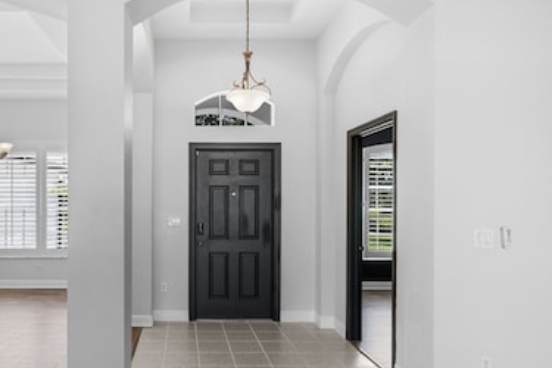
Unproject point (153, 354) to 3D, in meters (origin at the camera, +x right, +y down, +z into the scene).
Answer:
(-1.14, 1.58, 4.85)

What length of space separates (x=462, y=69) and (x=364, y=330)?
11.7 feet

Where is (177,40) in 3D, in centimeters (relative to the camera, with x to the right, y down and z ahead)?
(-116, -167, 633)

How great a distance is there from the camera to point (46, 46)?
6.83 meters

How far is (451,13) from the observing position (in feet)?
11.9

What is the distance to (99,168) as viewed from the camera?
129 inches

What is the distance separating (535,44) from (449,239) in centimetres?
132

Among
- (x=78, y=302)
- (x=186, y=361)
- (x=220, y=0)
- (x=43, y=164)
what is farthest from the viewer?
(x=43, y=164)

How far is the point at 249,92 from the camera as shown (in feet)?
16.6

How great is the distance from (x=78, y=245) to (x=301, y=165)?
372 centimetres

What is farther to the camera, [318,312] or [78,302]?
[318,312]

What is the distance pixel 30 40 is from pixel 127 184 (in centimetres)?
418

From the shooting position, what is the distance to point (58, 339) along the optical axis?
5.39 meters

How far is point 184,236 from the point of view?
6.34 m

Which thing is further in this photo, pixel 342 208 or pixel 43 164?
pixel 43 164

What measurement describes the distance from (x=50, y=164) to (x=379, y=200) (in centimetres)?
572

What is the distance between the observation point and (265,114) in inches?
261

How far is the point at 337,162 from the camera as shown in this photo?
19.8 feet

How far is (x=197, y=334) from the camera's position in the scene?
5657 mm

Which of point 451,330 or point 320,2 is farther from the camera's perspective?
point 320,2

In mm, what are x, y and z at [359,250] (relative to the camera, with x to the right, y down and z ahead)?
(840, 692, 5633)

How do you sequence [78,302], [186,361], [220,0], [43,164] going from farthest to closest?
[43,164]
[220,0]
[186,361]
[78,302]

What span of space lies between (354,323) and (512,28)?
10.4 ft
